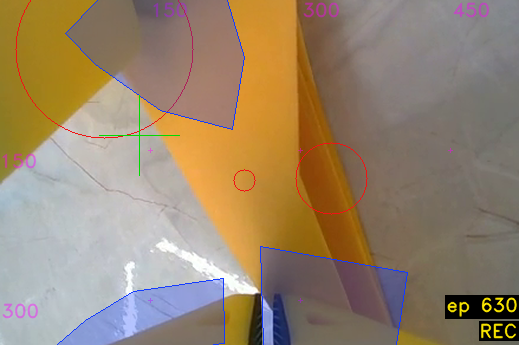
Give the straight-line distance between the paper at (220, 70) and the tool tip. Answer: About 50 millimetres straight-line.
